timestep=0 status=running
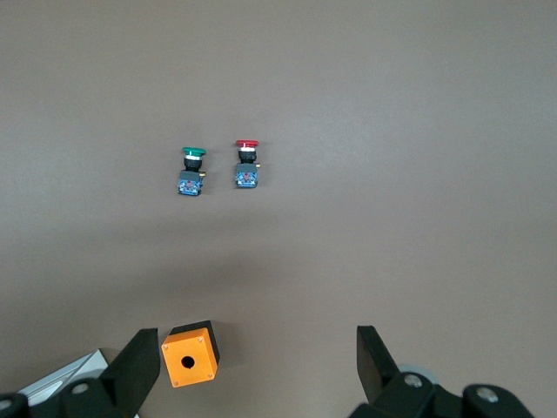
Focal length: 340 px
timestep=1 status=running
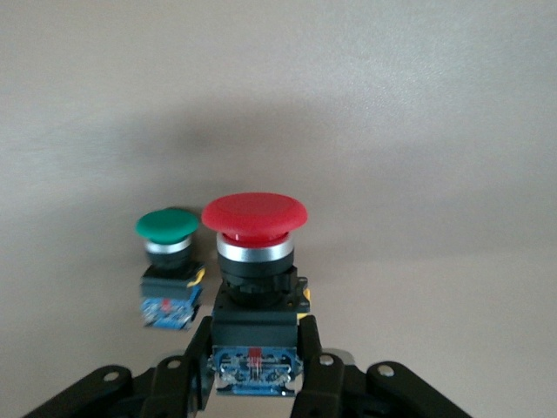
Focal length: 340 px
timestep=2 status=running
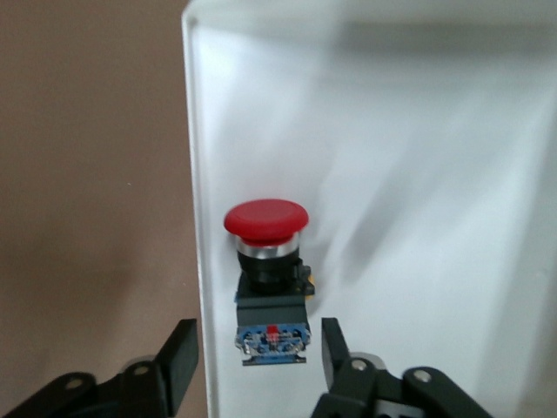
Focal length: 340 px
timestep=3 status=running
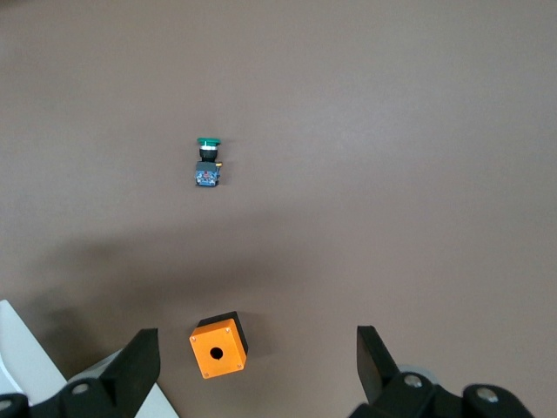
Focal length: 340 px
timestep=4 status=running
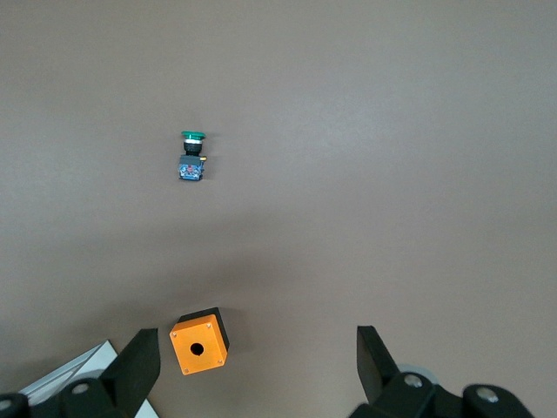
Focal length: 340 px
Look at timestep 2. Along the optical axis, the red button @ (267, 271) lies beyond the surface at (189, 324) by 3.9 cm.
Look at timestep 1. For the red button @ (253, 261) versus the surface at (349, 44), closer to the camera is the red button @ (253, 261).
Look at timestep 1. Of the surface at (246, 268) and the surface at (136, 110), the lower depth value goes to the surface at (246, 268).
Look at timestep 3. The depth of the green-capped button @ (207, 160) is 55.1 cm.
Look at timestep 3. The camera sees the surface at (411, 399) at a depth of 9.6 cm.
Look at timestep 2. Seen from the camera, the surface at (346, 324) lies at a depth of 26.4 cm.
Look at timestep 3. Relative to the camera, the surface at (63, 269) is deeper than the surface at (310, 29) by 8.3 cm.
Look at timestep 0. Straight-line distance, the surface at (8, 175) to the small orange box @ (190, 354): 44.1 cm.
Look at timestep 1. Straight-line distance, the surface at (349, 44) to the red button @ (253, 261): 14.9 cm.
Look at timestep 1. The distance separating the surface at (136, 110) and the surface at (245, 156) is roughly 7.8 cm.
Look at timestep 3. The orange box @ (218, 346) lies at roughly 55.5 cm from the camera.
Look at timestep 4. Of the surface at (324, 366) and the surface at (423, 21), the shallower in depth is the surface at (423, 21).
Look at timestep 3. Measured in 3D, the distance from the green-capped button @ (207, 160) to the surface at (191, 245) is 15.5 cm.
